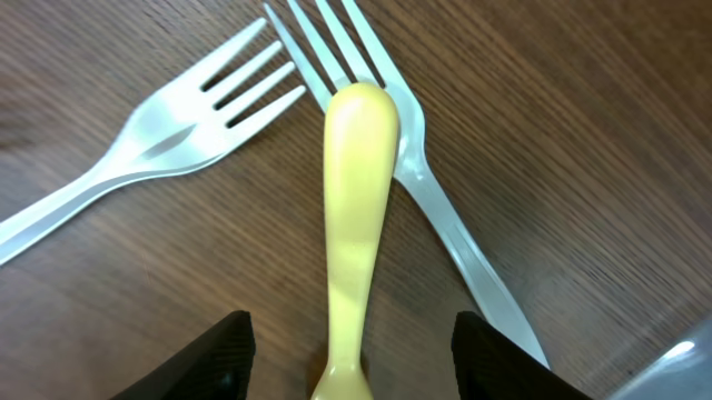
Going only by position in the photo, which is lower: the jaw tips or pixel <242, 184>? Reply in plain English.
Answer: The jaw tips are lower in the photo.
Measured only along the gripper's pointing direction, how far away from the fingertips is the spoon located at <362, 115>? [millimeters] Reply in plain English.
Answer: The gripper's remaining advance to be level with the spoon located at <362, 115> is 32 millimeters.
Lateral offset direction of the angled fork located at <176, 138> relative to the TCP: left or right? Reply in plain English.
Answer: In this image, the angled fork located at <176, 138> sits on the gripper's left.
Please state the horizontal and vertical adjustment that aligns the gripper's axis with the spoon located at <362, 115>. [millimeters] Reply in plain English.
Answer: The in-plane displacement from the gripper axis to the spoon located at <362, 115> amounts to 2 millimeters to the right and 49 millimeters up.
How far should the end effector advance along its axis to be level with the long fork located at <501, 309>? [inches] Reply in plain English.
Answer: Along where the gripper points, the separation between its tips and the long fork located at <501, 309> is 1.5 inches.
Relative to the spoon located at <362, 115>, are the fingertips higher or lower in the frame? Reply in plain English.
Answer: In the frame, the fingertips appear lower than the spoon located at <362, 115>.
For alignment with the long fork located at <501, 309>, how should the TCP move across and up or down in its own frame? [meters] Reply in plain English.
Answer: Aligning the claw with the long fork located at <501, 309> in the gripper's frame takes 0.058 meters to the right and 0.030 meters down.
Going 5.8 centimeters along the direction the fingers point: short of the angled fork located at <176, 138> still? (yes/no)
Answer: No
